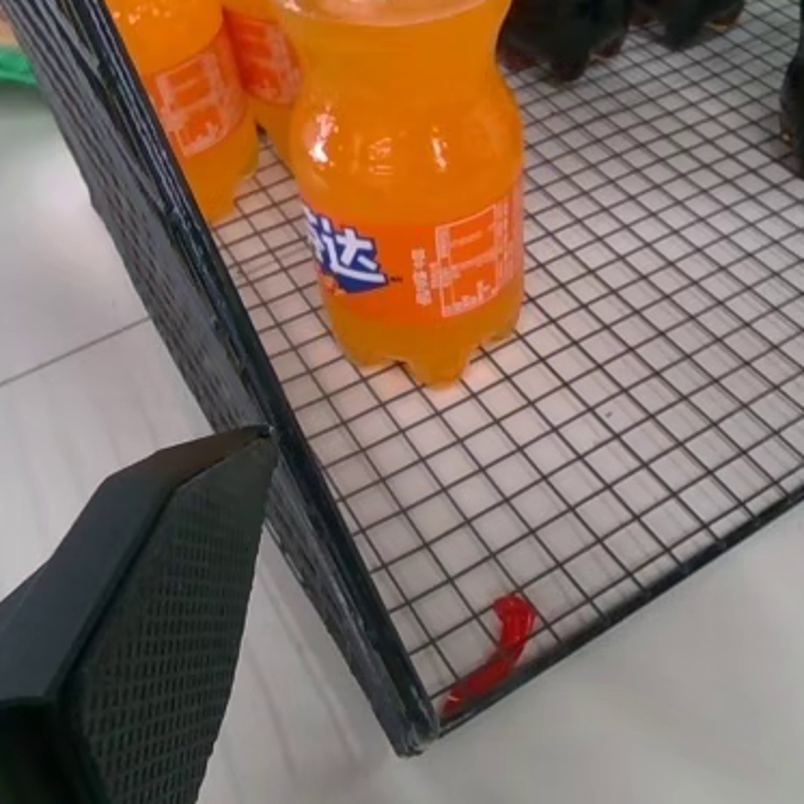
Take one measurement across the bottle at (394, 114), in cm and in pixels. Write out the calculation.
Physical size ≈ 5.6 cm
Endpoints: (291, 119), (515, 109)
Apparent size = √((515 − 291)² + (119 − 109)²) = 224 px
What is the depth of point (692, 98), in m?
0.356
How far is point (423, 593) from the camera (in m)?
0.216
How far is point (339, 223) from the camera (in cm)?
21.5
